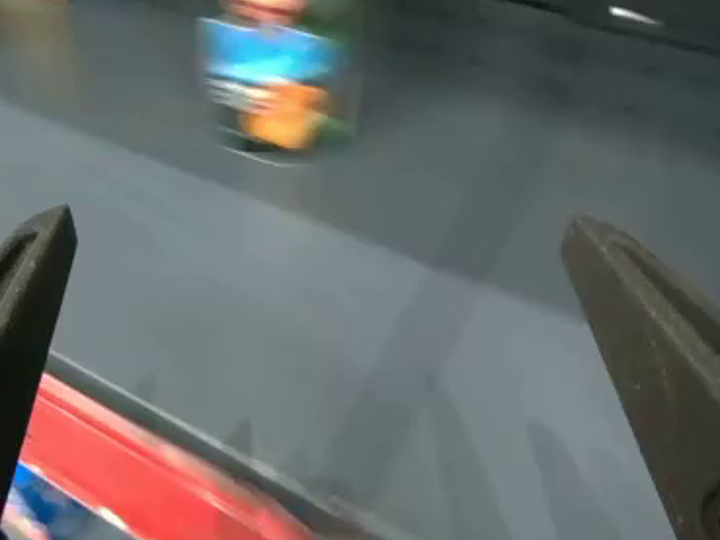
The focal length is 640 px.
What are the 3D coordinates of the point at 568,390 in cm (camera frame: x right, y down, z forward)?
(7.7, 4.5, 25.5)

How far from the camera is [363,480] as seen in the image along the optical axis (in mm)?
219

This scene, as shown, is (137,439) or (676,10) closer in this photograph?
(137,439)

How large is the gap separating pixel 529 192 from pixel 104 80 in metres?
0.26

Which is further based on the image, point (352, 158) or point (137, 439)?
point (352, 158)

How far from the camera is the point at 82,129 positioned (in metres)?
0.34

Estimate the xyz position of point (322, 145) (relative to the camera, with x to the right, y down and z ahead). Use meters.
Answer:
(-0.021, -0.069, 0.353)

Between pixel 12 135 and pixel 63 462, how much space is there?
194 mm

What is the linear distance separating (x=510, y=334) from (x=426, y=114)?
163mm

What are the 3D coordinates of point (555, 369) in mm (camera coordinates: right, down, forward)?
(74, 38, 261)

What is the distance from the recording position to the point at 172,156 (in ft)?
1.09

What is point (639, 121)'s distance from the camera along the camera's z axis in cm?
38.9

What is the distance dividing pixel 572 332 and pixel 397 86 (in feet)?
0.64

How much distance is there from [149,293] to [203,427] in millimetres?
70

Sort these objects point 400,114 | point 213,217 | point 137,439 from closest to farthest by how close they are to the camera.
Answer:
point 137,439 → point 213,217 → point 400,114

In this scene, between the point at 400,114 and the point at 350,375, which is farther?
the point at 400,114

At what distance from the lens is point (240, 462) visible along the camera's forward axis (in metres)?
0.22

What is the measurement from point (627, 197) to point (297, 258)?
174 millimetres

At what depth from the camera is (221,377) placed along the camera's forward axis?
24.2 cm

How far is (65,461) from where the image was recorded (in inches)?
9.42

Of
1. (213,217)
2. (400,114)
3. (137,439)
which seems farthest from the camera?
(400,114)

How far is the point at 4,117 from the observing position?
345 millimetres

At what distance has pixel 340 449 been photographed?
0.742ft
